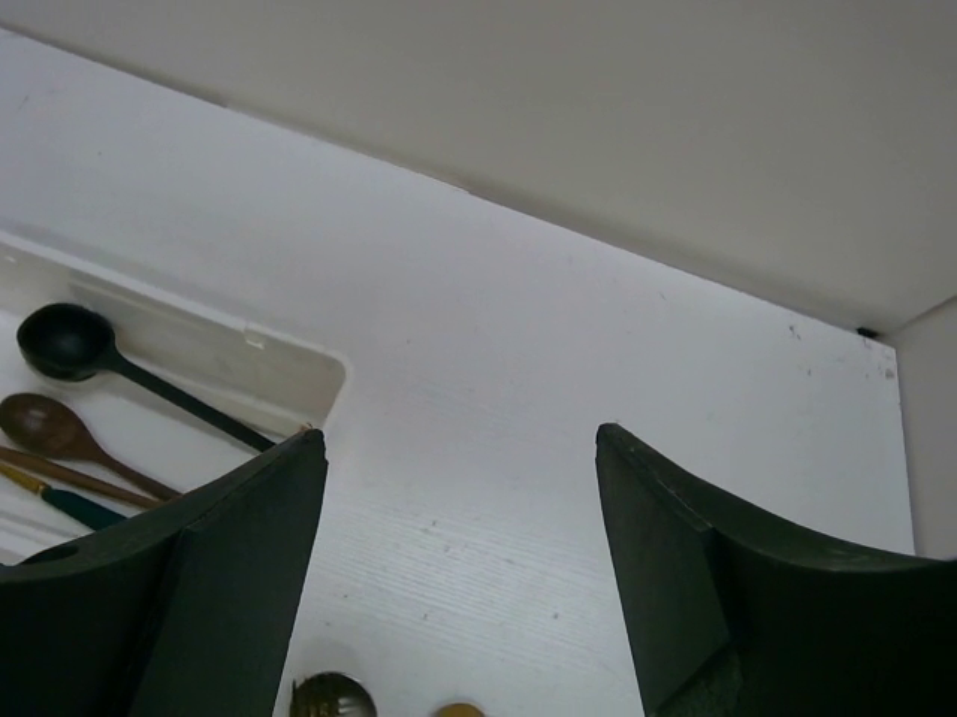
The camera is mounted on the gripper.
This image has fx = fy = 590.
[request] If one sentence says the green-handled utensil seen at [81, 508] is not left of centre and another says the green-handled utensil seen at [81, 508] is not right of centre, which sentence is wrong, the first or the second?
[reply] the first
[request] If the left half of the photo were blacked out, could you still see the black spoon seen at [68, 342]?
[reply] no
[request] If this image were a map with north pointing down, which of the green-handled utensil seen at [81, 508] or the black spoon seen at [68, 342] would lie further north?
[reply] the green-handled utensil
